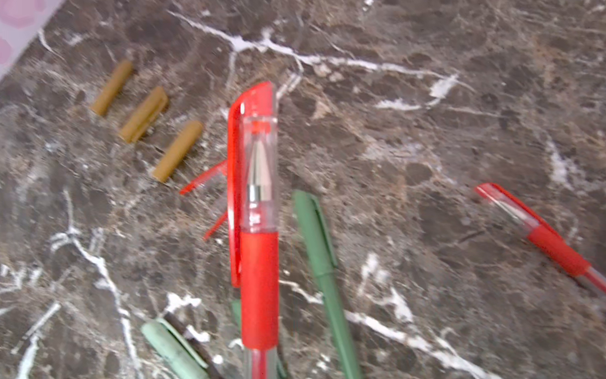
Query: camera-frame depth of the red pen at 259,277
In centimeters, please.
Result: About 8.7 centimeters from the camera.
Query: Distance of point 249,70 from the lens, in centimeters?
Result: I'd estimate 30.0 centimeters.
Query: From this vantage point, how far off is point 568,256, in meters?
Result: Maybe 0.207 meters.
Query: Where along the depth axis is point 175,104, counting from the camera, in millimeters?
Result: Roughly 302 millimeters.
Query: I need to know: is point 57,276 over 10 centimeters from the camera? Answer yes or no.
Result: Yes.
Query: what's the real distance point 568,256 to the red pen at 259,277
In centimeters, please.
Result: Approximately 19.7 centimeters.
